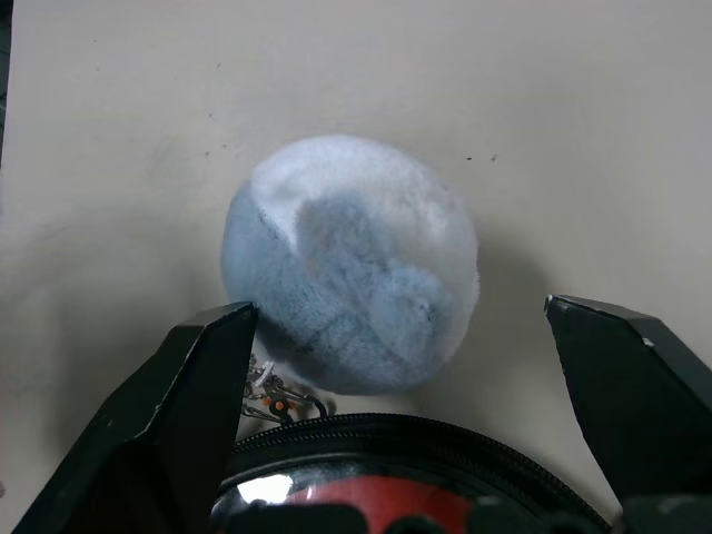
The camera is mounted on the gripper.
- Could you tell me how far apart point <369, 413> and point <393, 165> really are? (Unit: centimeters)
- 8.6 centimeters
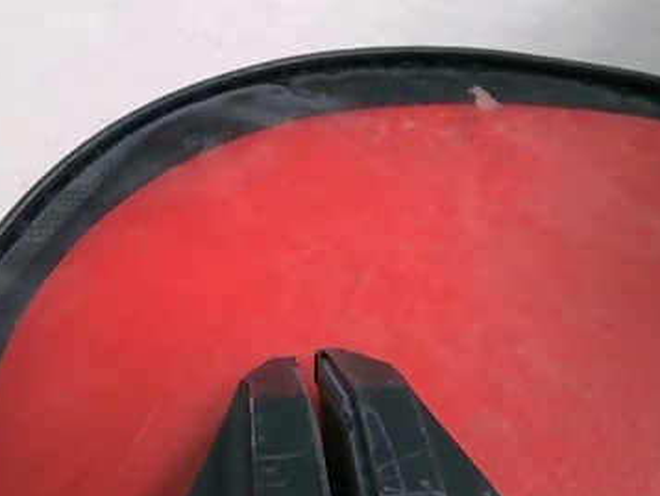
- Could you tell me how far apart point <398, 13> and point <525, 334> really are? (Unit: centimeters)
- 14.0 centimeters
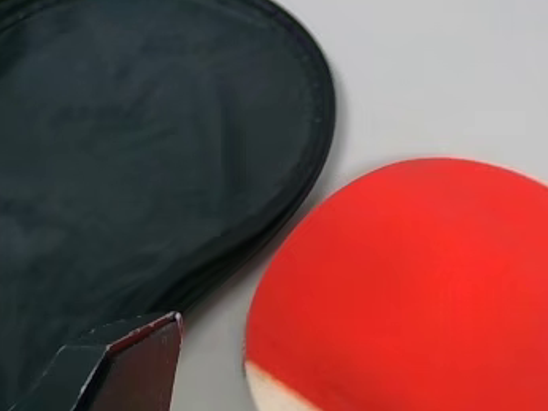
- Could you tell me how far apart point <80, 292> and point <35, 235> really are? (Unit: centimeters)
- 3.1 centimeters
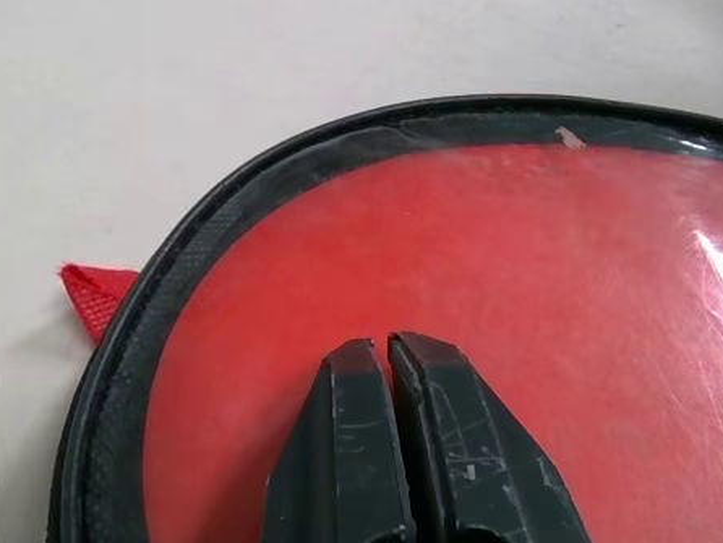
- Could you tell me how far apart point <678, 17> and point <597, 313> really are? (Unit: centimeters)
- 20.2 centimeters
